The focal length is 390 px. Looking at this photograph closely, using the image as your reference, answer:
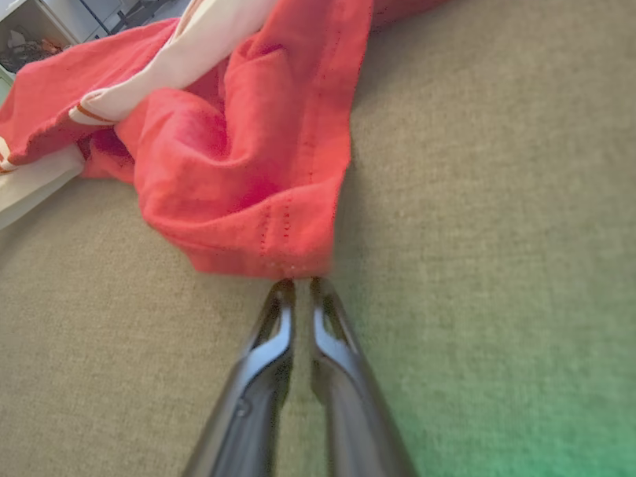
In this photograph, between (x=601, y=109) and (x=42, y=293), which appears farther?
(x=42, y=293)

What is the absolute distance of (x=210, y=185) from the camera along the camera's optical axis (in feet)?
0.36

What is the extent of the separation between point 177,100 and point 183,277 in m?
0.07

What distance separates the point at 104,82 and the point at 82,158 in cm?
4.7

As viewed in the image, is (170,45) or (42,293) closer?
(170,45)

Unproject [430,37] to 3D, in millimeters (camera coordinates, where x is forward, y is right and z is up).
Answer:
(156, 43, 78)

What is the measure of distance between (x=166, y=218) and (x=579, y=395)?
105 mm

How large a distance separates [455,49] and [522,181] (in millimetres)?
68

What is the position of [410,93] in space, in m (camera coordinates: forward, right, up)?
(0.143, 0.033, 0.052)

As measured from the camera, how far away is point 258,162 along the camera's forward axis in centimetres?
11.4

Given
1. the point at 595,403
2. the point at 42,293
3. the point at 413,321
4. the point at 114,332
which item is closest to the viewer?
the point at 595,403

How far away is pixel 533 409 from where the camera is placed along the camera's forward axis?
7.9cm

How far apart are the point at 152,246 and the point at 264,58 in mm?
90

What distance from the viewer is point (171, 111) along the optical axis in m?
0.14

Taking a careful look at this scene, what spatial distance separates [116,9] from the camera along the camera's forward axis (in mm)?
2451

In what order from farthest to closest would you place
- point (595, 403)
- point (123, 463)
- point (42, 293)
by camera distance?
point (42, 293) > point (123, 463) > point (595, 403)

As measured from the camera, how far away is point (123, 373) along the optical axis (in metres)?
0.14

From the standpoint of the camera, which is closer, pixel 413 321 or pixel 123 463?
pixel 413 321

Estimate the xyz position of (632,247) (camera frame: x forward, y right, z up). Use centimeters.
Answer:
(8.5, 6.8, -0.2)

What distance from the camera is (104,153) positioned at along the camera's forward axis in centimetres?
21.0

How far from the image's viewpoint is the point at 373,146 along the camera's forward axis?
0.447 feet

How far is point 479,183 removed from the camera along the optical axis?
11.0 cm
